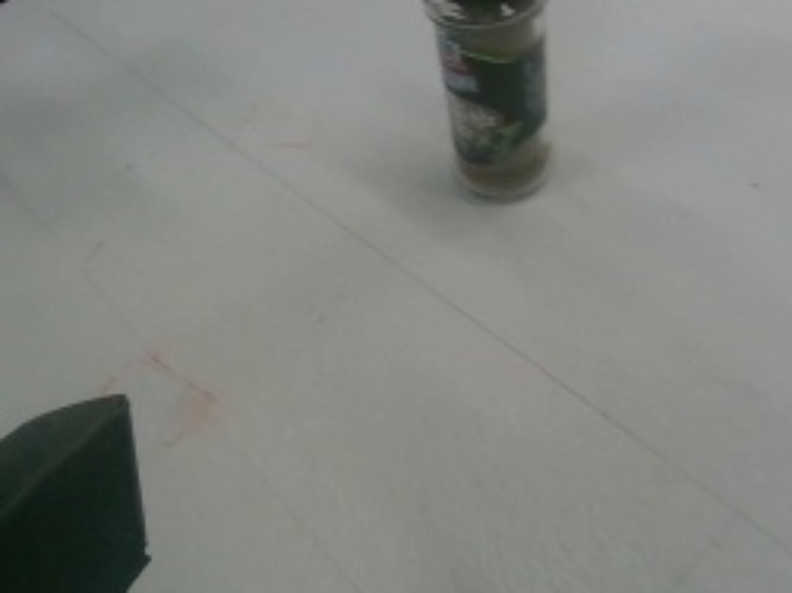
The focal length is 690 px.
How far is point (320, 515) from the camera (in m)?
0.216
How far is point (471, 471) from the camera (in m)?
0.216
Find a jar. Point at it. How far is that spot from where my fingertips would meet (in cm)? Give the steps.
Where the fingertips would meet: pixel (469, 418), depth ≈ 11.2 cm
Jar: pixel (493, 99), depth ≈ 23.9 cm
Ahead = object depth - fingertip depth = 23.9 - 11.2 = 12.7 cm
Right of the fingertips ≈ 1.9 cm
Down from the fingertips ≈ -10.4 cm
Distance = √(ahead² + right² + down²) = √(12.7² + 1.9² + (-10.4)²) = 16.5 cm
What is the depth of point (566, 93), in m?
0.313
